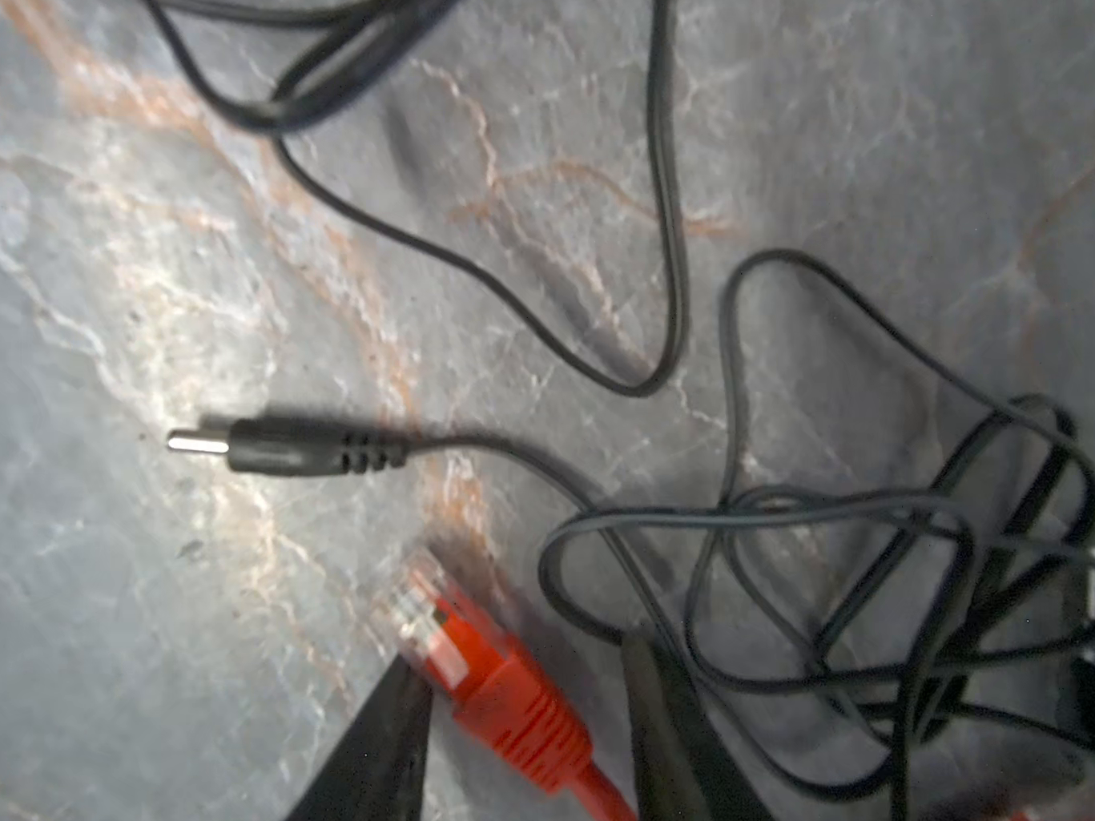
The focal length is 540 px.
Coming at the orange plug seen at (474, 660) from the same side as the black plug seen at (271, 447): is that the right or left in the camera image?
[1] left
[2] right
[1] left
In a mirror-image copy of this picture, where would the orange plug seen at (474, 660) be relative to the black plug seen at (271, 447): right or left?
[1] right
[2] left
[2] left
If the photo were read like a map with north at the top, which of the black plug seen at (271, 447) or the orange plug seen at (474, 660) would be further north?
[1] the black plug
[2] the orange plug
[1] the black plug
